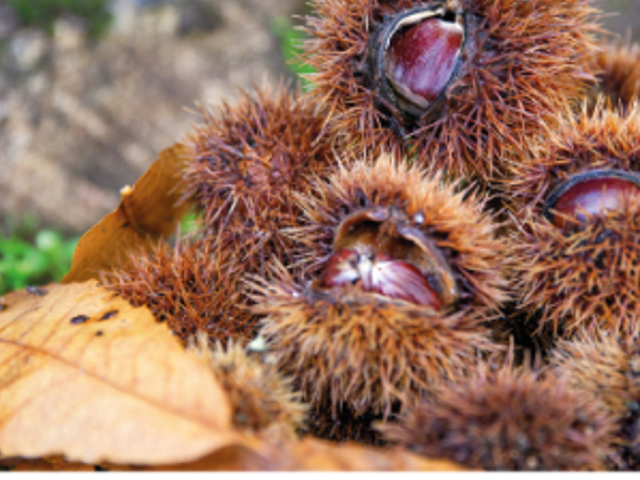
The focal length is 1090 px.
3D dist the spiky chestnut husk seen at 452,43 to the large brown leaf seen at 48,382 = 5.0 in.
the spiky chestnut husk seen at 452,43 distance from lens = 10.8 in.
3D dist the brown chestnut seen at 388,260 to the cluster of chestnut burrs seen at 523,230 = 1.5 in.
the large brown leaf seen at 48,382 depth from viewpoint = 9.4 in.
further back: the surface at 264,442 or the surface at 578,166 = The surface at 578,166.
